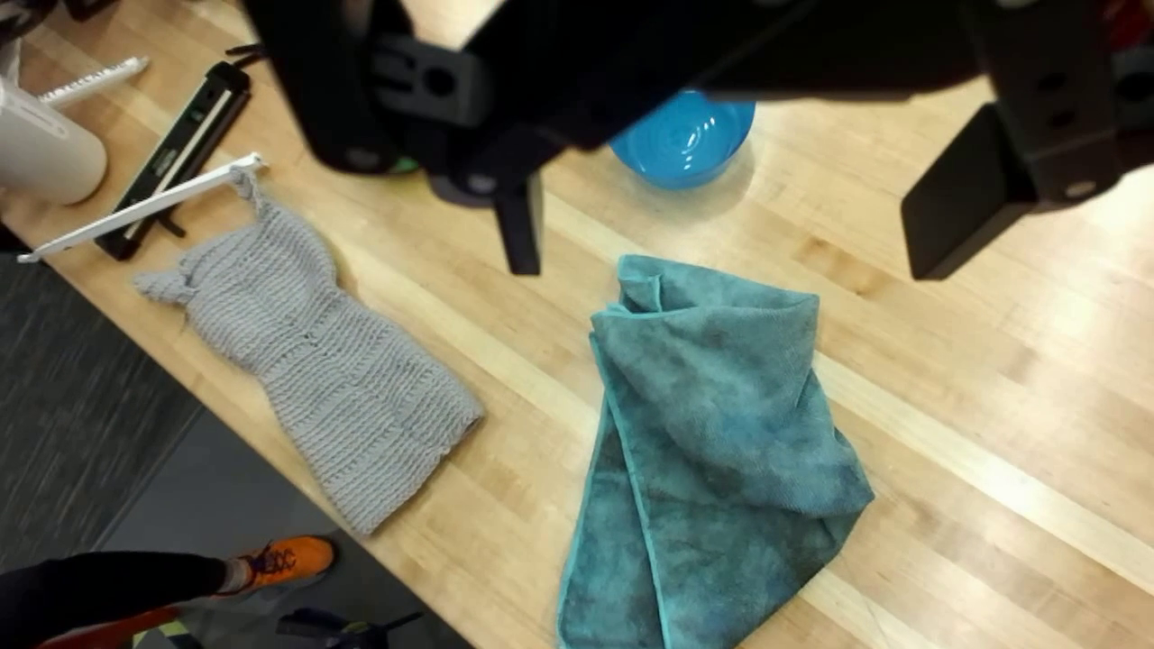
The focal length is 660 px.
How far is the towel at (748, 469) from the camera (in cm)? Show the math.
Real span: about 15.7 cm
Edges: (592, 451), (869, 484)
Span in pixels = sqrt((869 - 592)^2 + (484 - 451)^2) = 279 px
Distance = focal length * real span / span in pixels = 660 * 15.7 / 279 = 37.1 cm
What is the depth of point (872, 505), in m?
0.382
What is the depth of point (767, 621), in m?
0.383
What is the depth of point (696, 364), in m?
0.378
